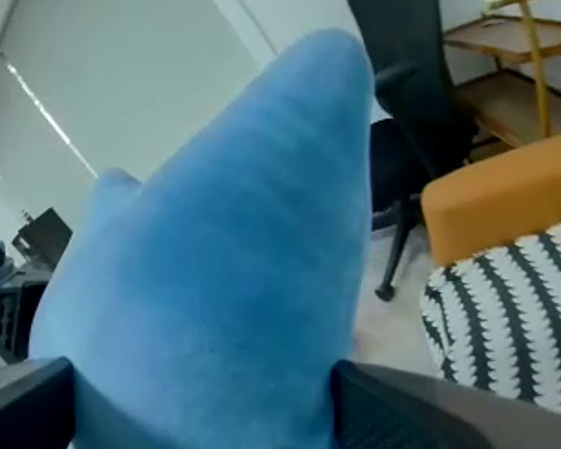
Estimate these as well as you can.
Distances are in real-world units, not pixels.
Prompt: Can you measure the spot at pixel (384, 232) to the spot at pixel (227, 316)?
Response: about 1.32 m

Prompt: What depth would a depth sensor at the camera report for the spot at pixel (194, 55)?
Response: about 1.34 m

Prompt: What distance is the spot at pixel (101, 119) from the camera at?
Response: about 1.66 m

Prompt: Which lies at a shorter distance from the camera: the spot at pixel (238, 382) or the spot at pixel (386, 344)?
Response: the spot at pixel (238, 382)

Prompt: Is the camera closer to the spot at pixel (227, 316) than to the spot at pixel (50, 62)?
Response: yep

Prompt: Let me know the depth of the spot at pixel (384, 232).
Response: about 1.29 m

